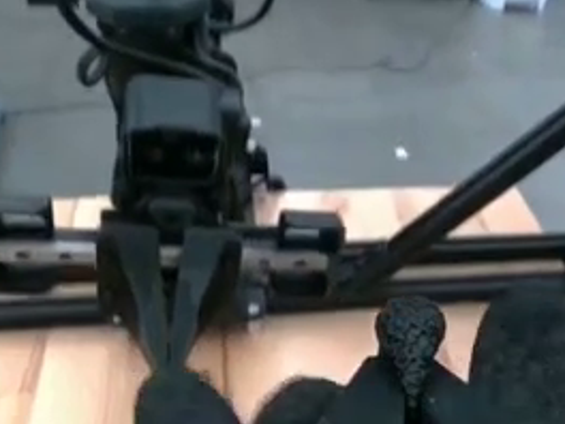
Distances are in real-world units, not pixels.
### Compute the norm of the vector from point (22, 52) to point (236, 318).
279.9cm

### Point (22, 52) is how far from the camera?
306.6cm

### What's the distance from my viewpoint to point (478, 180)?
54.4cm

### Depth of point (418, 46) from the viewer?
330.3cm

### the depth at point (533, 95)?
291.9cm

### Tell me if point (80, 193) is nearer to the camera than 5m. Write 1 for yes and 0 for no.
1

